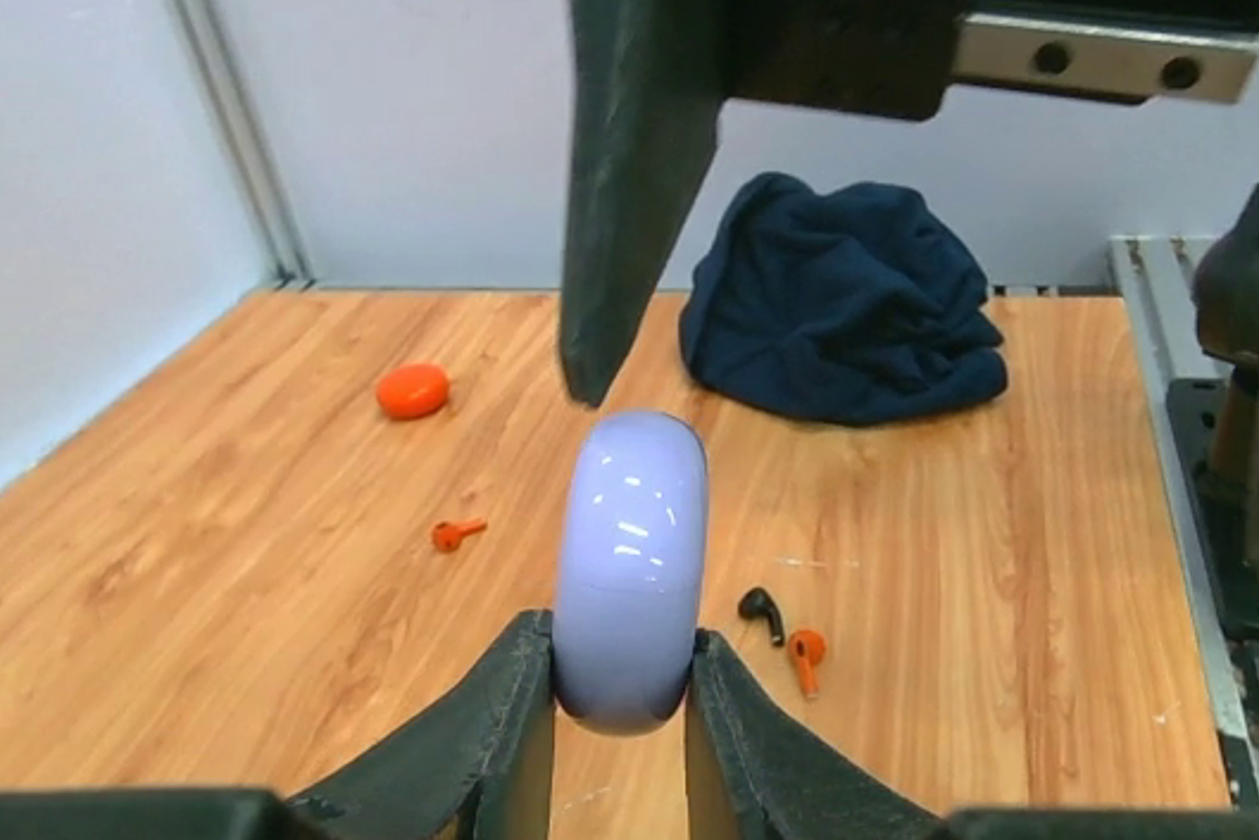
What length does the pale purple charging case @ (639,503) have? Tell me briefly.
It's about 0.05 meters long.
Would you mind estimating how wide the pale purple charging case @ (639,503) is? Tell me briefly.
Somewhere near 0.02 meters.
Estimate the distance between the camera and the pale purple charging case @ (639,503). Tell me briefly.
Somewhere near 0.13 meters.
